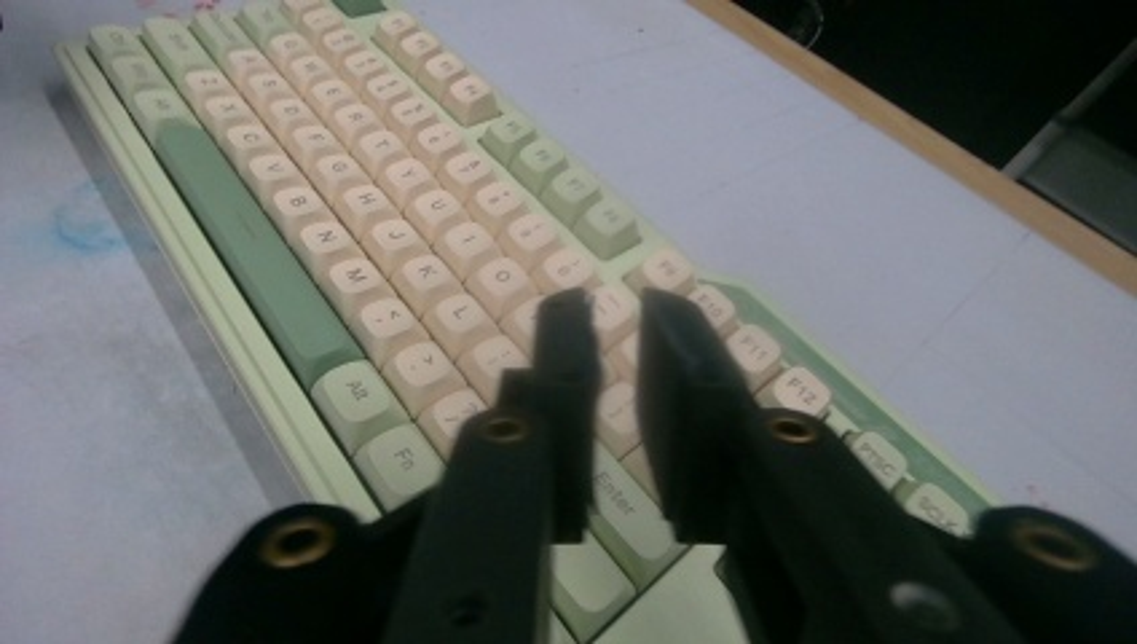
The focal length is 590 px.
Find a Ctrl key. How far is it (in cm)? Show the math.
Position in the image: (395, 460)
Edges: (368, 485), (428, 444)
Size in pixels = √((428 − 368)² + (485 − 444)²) = 73 px
True size ≈ 1.7 cm
Depth = focal length × true size / size in pixels = 590 × 1.7 / 73 = 13.7 cm
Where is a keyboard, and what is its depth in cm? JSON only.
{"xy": [374, 210], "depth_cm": 19.3}
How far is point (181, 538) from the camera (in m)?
0.148
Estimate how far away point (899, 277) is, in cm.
28.2
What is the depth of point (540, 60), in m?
0.341
